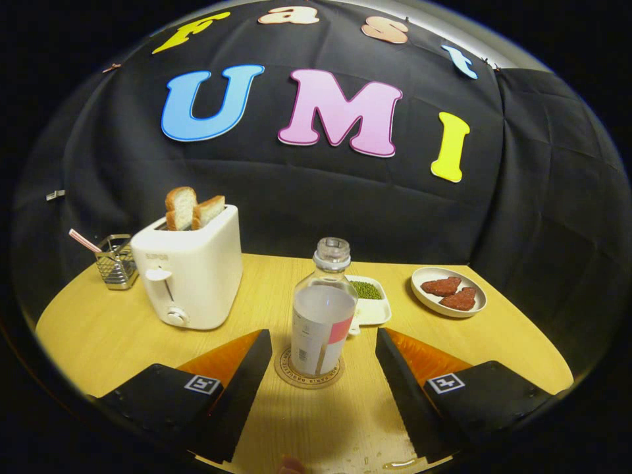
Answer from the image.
* **camera proximity the toaster at (191,273) vs the bottle at (322,316):** the bottle
* **shallower of the small dish at (376,308) and the plate at (449,291):** the small dish
* **measured depth of the coaster at (308,376):** 21.0 centimetres
* **farther of the point at (161,267) and the point at (270,399):** the point at (161,267)
* **the point at (272,390) depth (from camera):** 18.5 centimetres
* **the point at (373,289) distance from viewpoint:** 42.8 centimetres
* **d(the small dish at (376,308), the plate at (449,291)):** 20.7 centimetres
